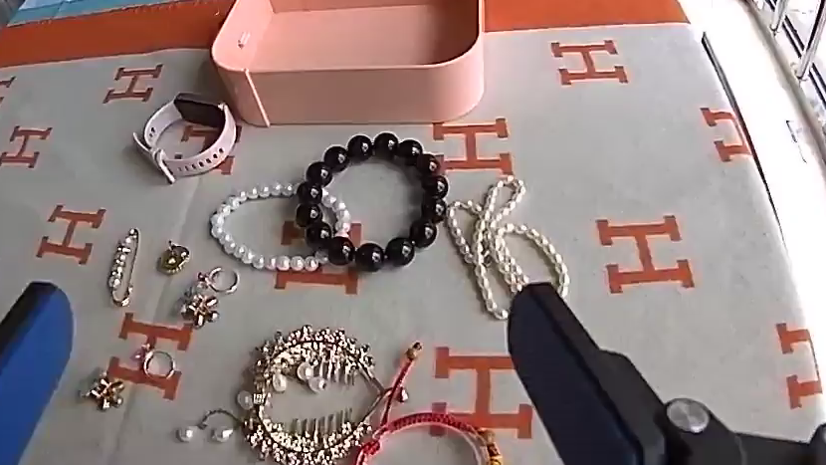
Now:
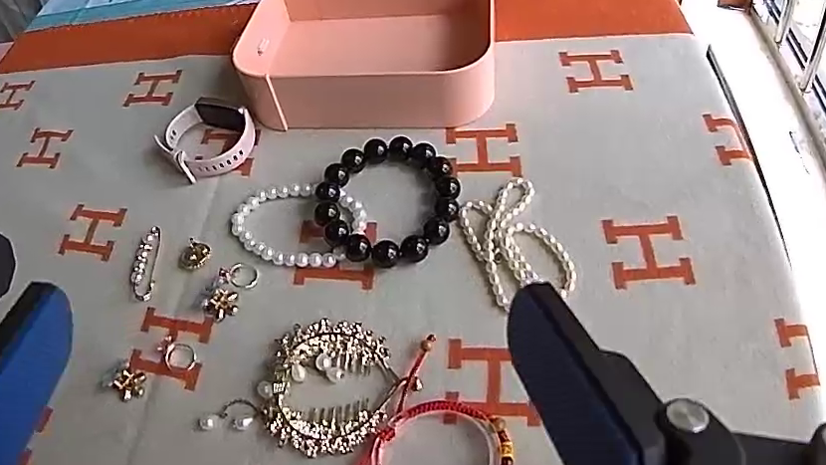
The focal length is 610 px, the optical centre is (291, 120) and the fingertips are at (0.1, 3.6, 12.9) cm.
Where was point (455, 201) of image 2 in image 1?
[442, 201]
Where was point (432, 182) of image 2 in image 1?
[419, 181]
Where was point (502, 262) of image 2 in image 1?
[492, 265]
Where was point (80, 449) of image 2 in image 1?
[58, 460]
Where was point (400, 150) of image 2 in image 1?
[385, 148]
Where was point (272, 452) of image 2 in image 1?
out of view
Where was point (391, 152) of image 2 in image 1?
[376, 150]
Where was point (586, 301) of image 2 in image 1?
[580, 305]
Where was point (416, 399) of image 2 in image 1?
[401, 411]
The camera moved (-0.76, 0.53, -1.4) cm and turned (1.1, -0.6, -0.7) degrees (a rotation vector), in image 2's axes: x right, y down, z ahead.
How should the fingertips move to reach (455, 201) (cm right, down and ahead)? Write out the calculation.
Match in image 1: (442, 201)
Lens distortion: small
With the camera's turn undone = (442, 201) rotated by (-1.1, 0.6, 0.7) degrees = (448, 215)
Shift in y = 215 − 201 = 14 px
Pixels from centre = 215 − 120 = 95 px
Depth = (focal length × move down − pixels from centre × move ahead) / shift = (610 × 0.53 − 95 × (-1.4)) / 14 = (323.3 − (-133)) / 14 = 456.3 / 14 = 32.6 cm
Right of the camera ≈ 9.0 cm
Down from the camera ≈ 4.5 cm
From the fingertips = (right, down, depth) − fingertips = (9.0, 4.5, 32.6) − (0.1, 3.6, 12.9) = (8.9, 0.9, 19.7) cm
Between the fingers? no
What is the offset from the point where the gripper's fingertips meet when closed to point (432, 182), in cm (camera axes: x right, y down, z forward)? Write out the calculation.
Match in image 1: (419, 181)
Lens distortion: too large to triangulate
Depth ≈ 35.8 cm
Right of the camera ≈ 8.5 cm
Down from the camera ≈ 3.7 cm
From the fingertips = (right, down, depth) − fingertips = (8.5, 3.7, 35.8) − (0.1, 3.6, 12.9) = (8.4, 0.1, 22.9) cm
Between the fingers? no
